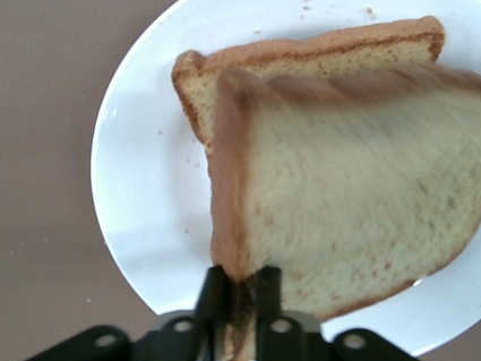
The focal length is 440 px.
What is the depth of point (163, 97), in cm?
20.5
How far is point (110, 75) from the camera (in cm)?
22.7
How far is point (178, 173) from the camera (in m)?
0.23
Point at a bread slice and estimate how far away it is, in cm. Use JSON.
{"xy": [353, 183], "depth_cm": 16.5}
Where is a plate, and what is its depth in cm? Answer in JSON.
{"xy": [149, 179], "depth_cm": 21.9}
